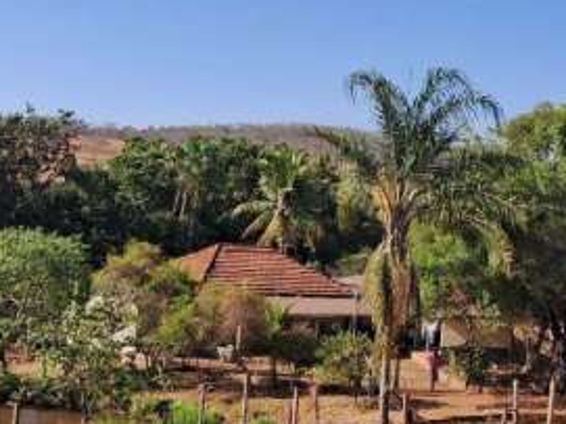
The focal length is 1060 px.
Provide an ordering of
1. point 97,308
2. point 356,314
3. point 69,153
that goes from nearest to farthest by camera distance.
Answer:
point 97,308 → point 356,314 → point 69,153

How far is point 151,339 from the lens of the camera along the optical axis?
2907 centimetres

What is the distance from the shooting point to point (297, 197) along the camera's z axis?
45.3m

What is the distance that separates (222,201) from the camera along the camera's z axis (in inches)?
2020

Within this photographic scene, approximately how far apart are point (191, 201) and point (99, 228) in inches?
222

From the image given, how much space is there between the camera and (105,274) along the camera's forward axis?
31.7m

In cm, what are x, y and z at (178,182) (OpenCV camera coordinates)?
(-492, -141, 5096)

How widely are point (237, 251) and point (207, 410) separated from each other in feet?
41.0

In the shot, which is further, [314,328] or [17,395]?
[314,328]

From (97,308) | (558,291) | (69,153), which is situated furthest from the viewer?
(69,153)

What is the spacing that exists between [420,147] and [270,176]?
70.0 ft

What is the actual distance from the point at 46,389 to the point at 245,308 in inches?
241

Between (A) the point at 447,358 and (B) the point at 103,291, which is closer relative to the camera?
(B) the point at 103,291

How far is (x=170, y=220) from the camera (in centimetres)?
4960

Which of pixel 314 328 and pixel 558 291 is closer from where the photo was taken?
pixel 558 291

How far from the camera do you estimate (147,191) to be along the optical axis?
51.3m

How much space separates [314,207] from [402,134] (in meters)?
21.9

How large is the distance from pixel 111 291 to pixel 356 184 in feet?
28.2

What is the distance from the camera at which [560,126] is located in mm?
46219

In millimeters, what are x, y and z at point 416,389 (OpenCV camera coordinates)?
(3883, 5139, 30662)

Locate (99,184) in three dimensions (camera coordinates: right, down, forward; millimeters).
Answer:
(-8237, -1251, 48675)

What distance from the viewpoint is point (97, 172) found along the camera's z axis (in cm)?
4999

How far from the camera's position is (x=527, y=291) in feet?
96.5
